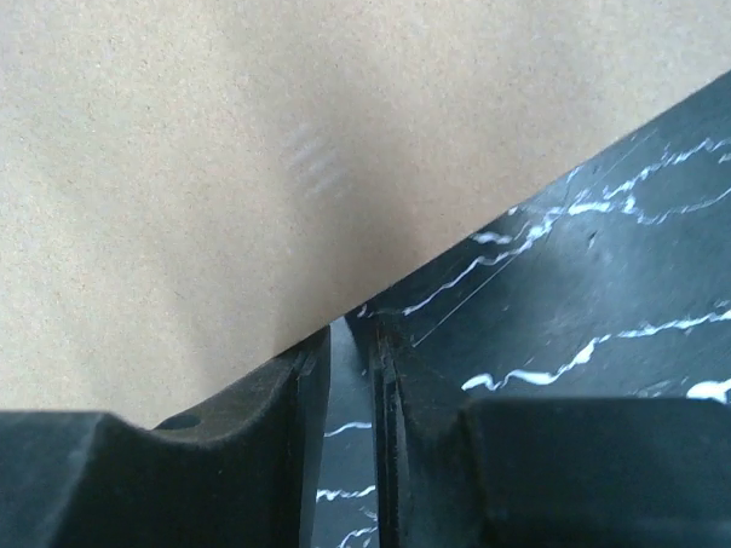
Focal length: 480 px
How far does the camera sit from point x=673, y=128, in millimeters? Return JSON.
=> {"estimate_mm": 136}
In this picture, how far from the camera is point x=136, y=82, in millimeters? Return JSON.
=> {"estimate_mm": 133}
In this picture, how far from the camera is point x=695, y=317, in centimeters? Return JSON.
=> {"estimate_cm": 14.6}
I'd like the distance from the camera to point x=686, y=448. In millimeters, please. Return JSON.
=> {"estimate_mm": 35}
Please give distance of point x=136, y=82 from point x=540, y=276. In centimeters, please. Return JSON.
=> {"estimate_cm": 13.4}
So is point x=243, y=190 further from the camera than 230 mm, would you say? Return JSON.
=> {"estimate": false}
